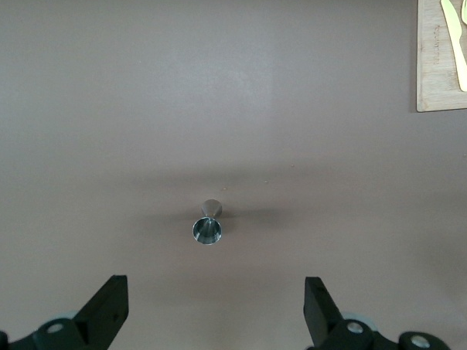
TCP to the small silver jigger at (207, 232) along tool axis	34 cm
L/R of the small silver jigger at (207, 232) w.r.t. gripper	left
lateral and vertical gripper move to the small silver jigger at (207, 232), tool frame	left: 4 cm; down: 8 cm
